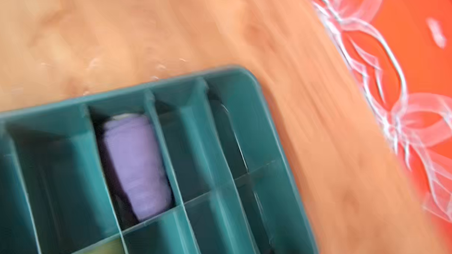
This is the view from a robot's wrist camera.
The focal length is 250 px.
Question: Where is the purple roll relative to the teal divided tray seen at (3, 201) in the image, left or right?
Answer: Right.

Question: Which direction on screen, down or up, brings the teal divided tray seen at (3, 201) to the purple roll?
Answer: Up.

